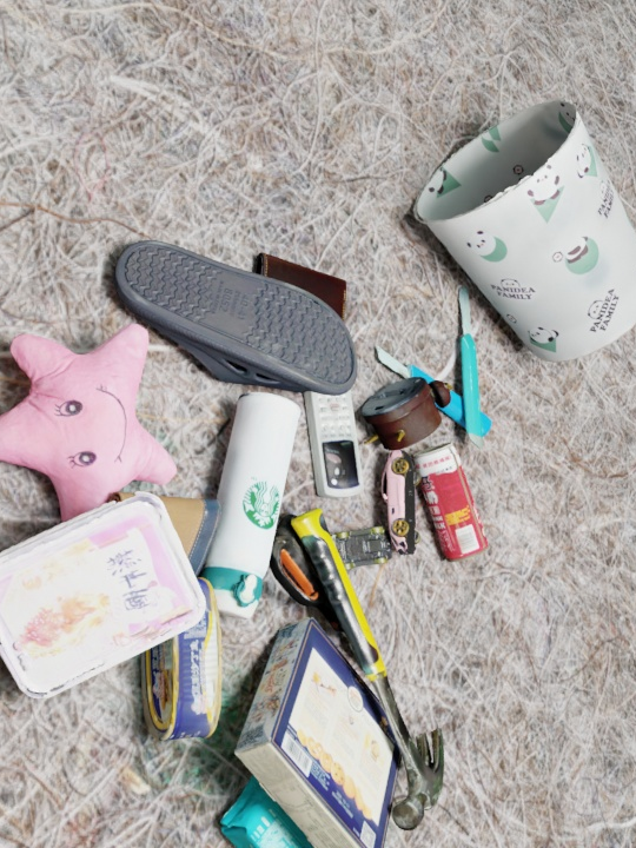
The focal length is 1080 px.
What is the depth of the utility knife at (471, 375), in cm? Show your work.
Edges: (466, 287), (476, 446)
Real size across the line of sight ≈ 19.9 cm
Size in pixels = √((476 - 466)² + (446 - 287)²) = 159 px
Distance = focal length × real size / size in pixels = 1080 × 19.9 / 159 = 135.2 cm
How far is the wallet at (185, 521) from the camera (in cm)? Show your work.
Edges: (112, 493), (201, 572)
Real size across the line of sight ≈ 11.1 cm
Size in pixels = √((201 - 112)² + (572 - 493)²) = 119 px
Distance = focal length × real size / size in pixels = 1080 × 11.1 / 119 = 100.7 cm
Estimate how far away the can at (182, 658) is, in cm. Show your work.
Edges: (199, 577), (199, 737)
Real size across the line of sight ≈ 14.8 cm
Size in pixels = 737 - 577 = 160 px
Distance = focal length × real size / size in pixels = 1080 × 14.8 / 160 = 99.9 cm
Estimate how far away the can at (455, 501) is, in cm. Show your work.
Edges: (430, 449), (468, 557)
Real size across the line of sight ≈ 13.4 cm
Size in pixels = √((468 - 430)² + (557 - 449)²) = 114 px
Distance = focal length × real size / size in pixels = 1080 × 13.4 / 114 = 126.9 cm
